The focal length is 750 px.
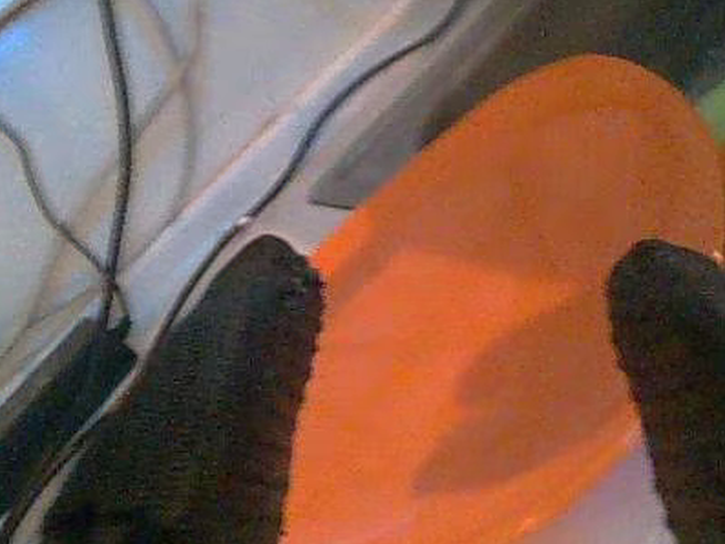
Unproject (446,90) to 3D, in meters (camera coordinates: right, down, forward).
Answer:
(0.055, -0.117, 0.470)

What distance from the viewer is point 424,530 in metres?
0.21

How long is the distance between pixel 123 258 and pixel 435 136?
0.22 meters

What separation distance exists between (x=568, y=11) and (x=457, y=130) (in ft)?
0.70

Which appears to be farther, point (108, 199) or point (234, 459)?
point (108, 199)

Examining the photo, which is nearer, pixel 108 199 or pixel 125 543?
pixel 125 543

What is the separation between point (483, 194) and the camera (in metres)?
0.32

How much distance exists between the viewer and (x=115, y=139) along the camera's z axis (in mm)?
481

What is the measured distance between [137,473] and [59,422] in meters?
0.41

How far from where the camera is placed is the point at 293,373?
0.293 feet

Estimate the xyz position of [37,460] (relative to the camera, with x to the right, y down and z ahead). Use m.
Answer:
(-0.183, 0.107, 0.430)

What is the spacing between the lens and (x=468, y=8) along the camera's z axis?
21.98 inches

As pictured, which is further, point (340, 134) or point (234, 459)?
point (340, 134)

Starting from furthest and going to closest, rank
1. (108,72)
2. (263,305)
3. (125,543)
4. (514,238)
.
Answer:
(108,72), (514,238), (263,305), (125,543)

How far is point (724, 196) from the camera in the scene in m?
0.20

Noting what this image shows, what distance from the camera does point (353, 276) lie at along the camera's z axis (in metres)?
0.34

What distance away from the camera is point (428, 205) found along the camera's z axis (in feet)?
1.12

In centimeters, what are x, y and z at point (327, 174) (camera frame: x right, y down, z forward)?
(-2.3, -6.4, 48.8)

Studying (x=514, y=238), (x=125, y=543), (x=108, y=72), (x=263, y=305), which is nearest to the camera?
(x=125, y=543)

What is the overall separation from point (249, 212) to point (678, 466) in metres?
0.45

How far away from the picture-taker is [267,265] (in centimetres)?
9.4

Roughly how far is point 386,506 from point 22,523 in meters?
0.24
